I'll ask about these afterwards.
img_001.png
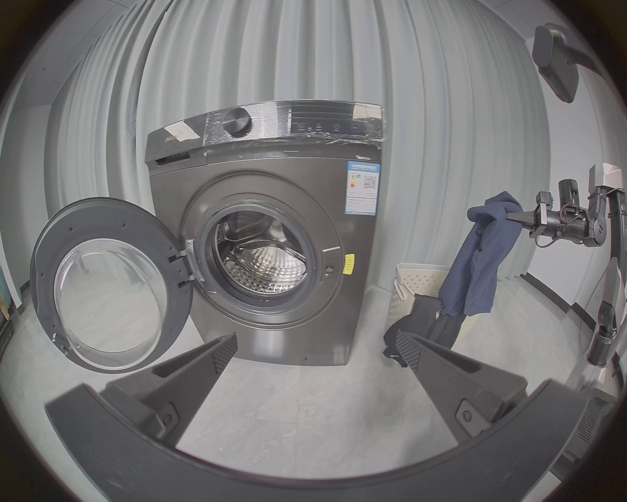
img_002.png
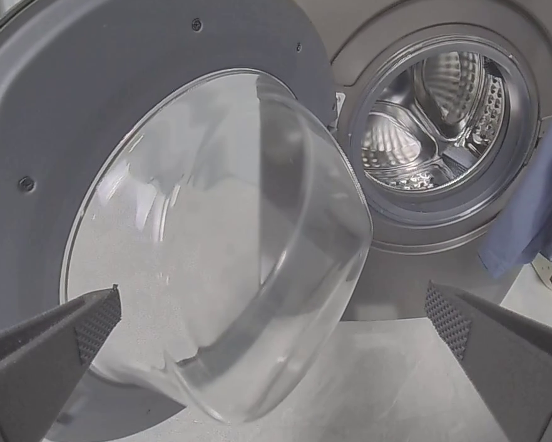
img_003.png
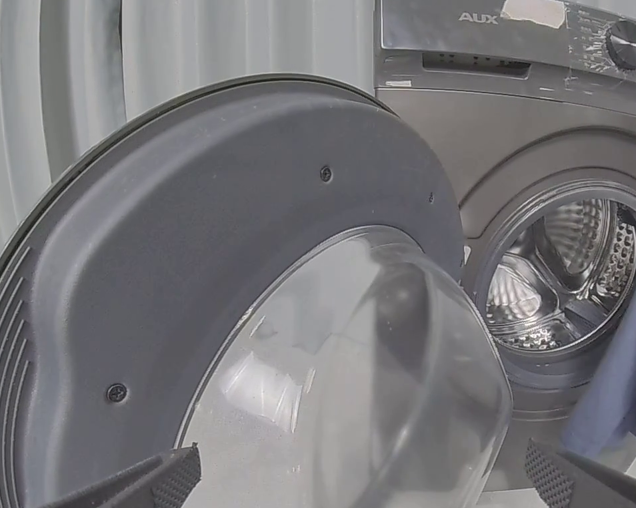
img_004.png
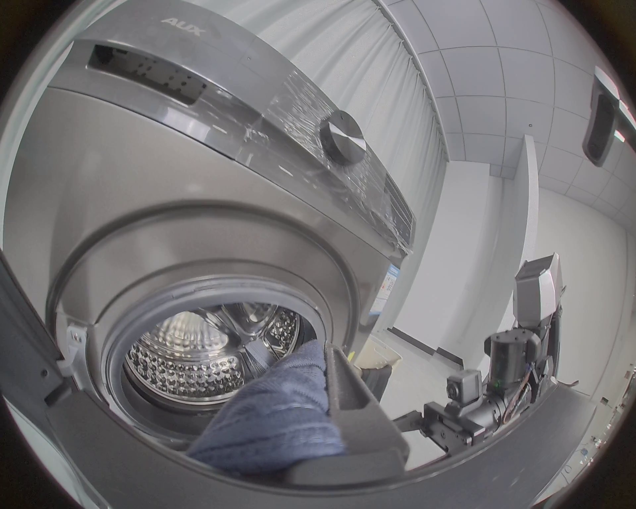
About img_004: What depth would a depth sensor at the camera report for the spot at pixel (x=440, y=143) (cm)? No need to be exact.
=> 190 centimeters
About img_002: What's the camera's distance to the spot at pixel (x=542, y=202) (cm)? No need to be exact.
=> 35 centimeters
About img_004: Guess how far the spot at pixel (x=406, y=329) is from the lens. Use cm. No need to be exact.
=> 214 centimeters
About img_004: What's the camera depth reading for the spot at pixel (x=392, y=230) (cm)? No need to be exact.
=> 27 centimeters
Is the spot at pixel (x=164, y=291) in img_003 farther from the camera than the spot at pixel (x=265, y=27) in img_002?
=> No
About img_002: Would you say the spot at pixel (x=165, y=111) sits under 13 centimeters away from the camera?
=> No
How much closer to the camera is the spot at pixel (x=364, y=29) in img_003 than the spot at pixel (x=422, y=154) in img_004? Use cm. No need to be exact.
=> 79 centimeters
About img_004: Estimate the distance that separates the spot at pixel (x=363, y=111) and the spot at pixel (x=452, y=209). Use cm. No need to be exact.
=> 214 centimeters
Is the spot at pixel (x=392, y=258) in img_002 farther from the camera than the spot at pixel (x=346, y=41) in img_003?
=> No
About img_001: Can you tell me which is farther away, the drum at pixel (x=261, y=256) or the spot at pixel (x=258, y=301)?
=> The drum at pixel (x=261, y=256)
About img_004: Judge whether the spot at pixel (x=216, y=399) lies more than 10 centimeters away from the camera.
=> Yes
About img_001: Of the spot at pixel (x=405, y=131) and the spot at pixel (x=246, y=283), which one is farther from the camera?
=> The spot at pixel (x=405, y=131)
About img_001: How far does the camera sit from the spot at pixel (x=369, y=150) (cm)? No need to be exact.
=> 30 centimeters
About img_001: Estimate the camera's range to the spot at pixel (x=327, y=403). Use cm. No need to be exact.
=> 46 centimeters
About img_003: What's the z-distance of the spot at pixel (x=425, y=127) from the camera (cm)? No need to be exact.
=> 36 centimeters
